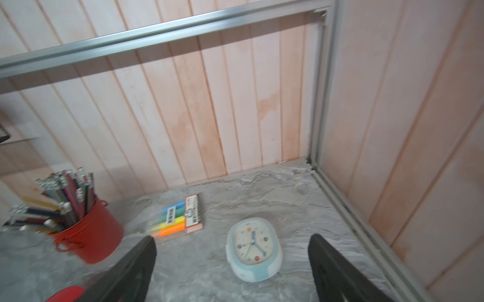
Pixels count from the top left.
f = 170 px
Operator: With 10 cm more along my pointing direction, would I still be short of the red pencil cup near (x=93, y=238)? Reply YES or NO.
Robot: YES
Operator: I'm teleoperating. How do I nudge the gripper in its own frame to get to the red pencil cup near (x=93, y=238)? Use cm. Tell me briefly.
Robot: Move 28.2 cm left, 23.0 cm down and 17.8 cm forward.
